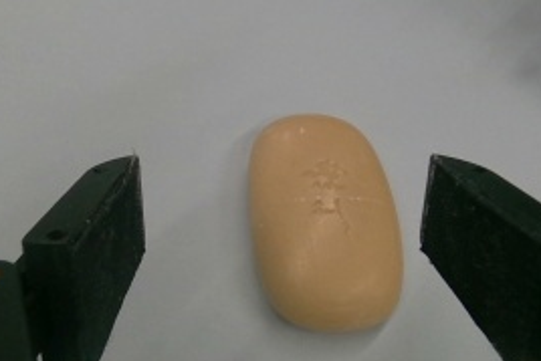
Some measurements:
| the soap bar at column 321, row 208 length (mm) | 87 |
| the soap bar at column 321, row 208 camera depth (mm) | 161 |
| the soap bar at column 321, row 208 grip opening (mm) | 54 |
